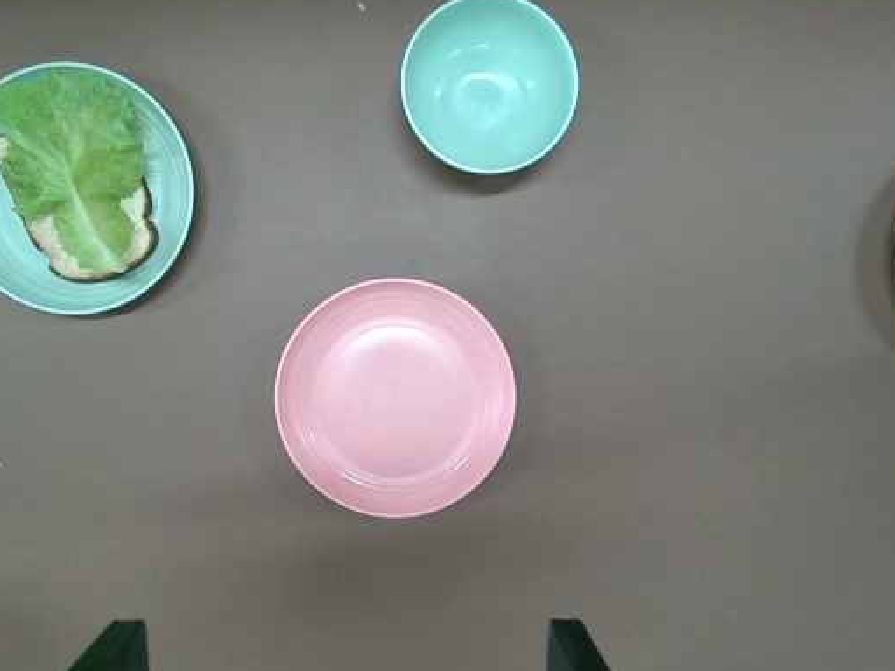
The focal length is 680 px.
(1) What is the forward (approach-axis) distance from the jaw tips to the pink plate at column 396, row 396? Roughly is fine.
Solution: 42 cm in the pointing direction.
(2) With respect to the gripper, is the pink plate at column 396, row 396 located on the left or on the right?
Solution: Looks like right.
